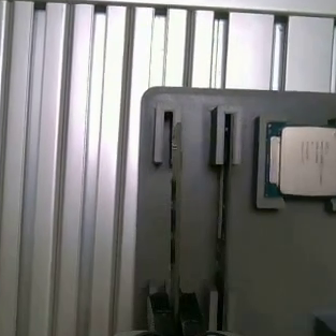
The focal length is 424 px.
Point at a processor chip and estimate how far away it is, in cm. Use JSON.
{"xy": [308, 161], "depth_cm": 25.6}
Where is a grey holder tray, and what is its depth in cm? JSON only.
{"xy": [277, 263], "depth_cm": 26.9}
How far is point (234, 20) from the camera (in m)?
0.277
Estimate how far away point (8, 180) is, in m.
0.279
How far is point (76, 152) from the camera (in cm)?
27.9
